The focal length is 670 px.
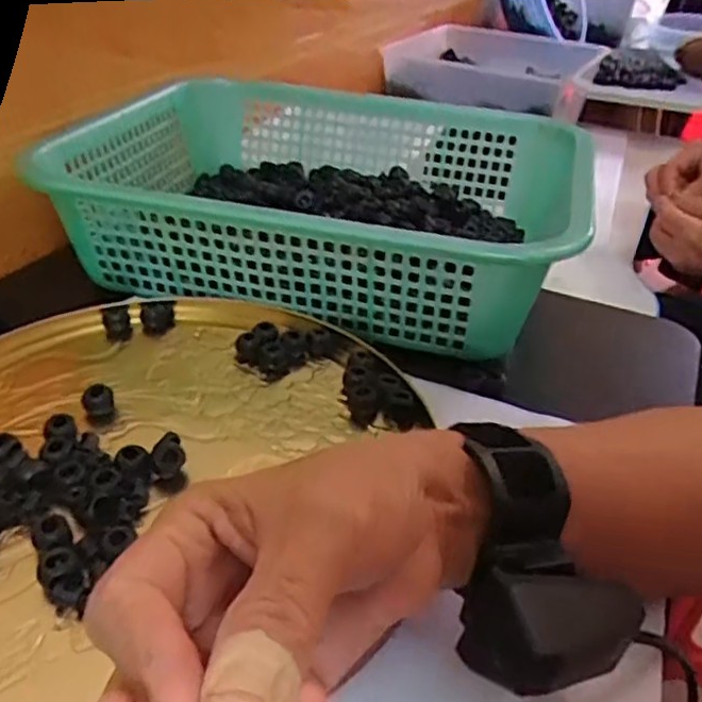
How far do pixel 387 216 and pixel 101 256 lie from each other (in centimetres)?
23.1

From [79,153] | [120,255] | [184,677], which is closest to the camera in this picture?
[184,677]

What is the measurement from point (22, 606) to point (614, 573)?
0.808ft

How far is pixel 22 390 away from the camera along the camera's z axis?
0.397 meters

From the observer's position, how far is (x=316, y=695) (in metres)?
0.162

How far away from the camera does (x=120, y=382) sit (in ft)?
1.347

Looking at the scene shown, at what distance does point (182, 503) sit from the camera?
0.658 ft

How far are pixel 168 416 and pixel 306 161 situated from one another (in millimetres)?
386

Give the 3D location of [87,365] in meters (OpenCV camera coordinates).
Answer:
(-0.165, 0.009, 0.423)

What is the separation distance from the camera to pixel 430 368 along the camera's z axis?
43.4 cm

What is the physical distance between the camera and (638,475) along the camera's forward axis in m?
0.273

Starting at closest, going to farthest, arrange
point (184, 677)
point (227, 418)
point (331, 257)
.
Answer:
point (184, 677) → point (227, 418) → point (331, 257)

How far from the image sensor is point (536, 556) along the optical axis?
243 millimetres

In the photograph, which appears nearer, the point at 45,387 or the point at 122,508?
the point at 122,508

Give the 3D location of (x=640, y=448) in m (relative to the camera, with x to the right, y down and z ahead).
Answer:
(0.120, 0.040, 0.279)

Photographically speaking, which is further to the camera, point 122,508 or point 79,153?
point 79,153

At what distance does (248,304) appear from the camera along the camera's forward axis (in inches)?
18.49

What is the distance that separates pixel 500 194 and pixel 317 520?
547 mm

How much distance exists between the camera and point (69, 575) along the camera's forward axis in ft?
0.930

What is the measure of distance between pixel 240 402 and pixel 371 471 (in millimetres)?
203

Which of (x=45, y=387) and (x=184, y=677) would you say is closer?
(x=184, y=677)

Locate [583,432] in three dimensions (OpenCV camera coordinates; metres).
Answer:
(0.100, 0.035, 0.290)

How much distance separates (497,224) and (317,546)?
484mm
